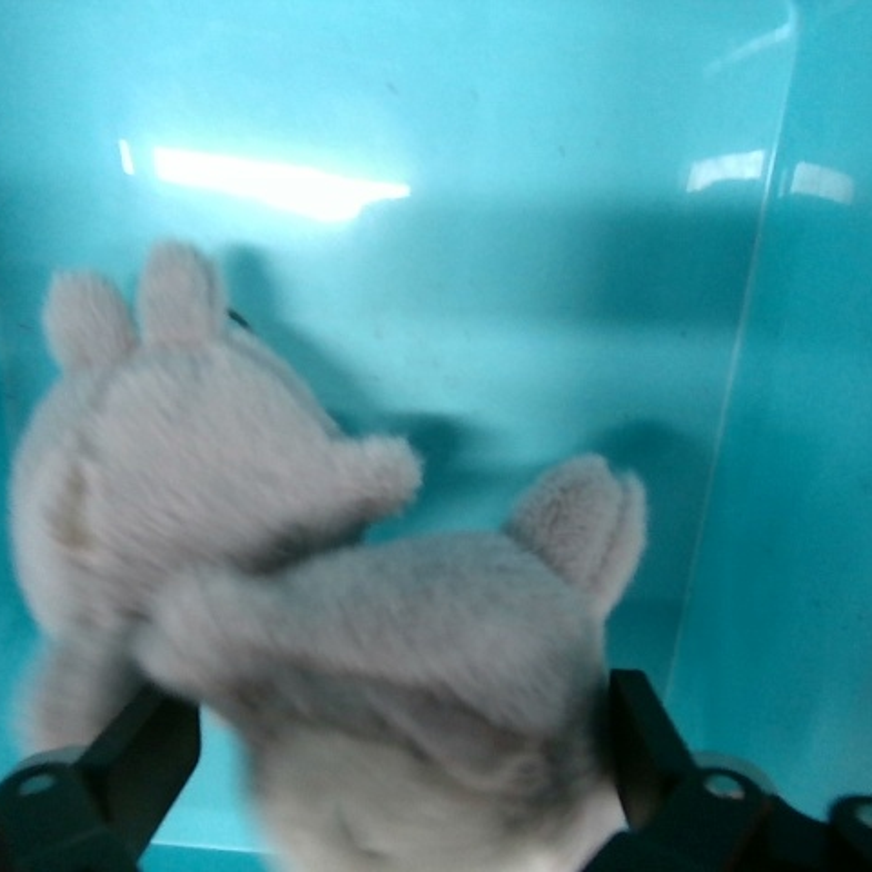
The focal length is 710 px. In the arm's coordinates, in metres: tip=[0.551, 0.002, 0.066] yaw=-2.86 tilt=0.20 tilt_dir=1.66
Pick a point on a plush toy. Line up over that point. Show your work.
Plush toy: pixel (177, 449)
Where the gripper would land: (402, 710)
Gap right in the image ≈ -0.043 m
Gap up in the image ≈ 0.066 m
Image right, in the arm's axes = (cos(yaw), sin(yaw)) = (cos(-2.86), sin(-2.86)) = (-0.961, -0.278)
Image up, in the arm's axes = (-sin(yaw), cos(yaw)) = (0.278, -0.961)
Move = gap right * image right + gap up * image up = -0.043 * (-0.961, -0.278) + 0.066 * (0.278, -0.961) = (0.060, -0.051) m
Goal = tip + move = (0.551, 0.002) + (0.060, -0.051) = (0.611, -0.049) m
Length of the move = sqrt(0.060^2 + (-0.051)^2) = 0.079 m
Lined up before moving (within 0.02 m)? 0.079 >= 0.02, so no
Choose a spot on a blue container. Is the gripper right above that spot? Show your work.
Blue container: pixel (693, 240)
Where the gripper would land: (402, 710)
Gap right in the image ≈ 0.079 m
Gap up in the image ≈ 0.104 m
Image right, in the arm's axes = (cos(yaw), sin(yaw)) = (cos(-2.86), sin(-2.86)) = (-0.961, -0.278)
Image up, in the arm's axes = (-sin(yaw), cos(yaw)) = (0.278, -0.961)
Move = gap right * image right + gap up * image up = 0.079 * (-0.961, -0.278) + 0.104 * (0.278, -0.961) = (-0.047, -0.122) m
Goal = tip + move = (0.551, 0.002) + (-0.047, -0.122) = (0.504, -0.120) m
Length of the move = sqrt((-0.047)^2 + (-0.122)^2) = 0.131 m
Lined up (within 0.02 m)? 0.131 >= 0.02, so no
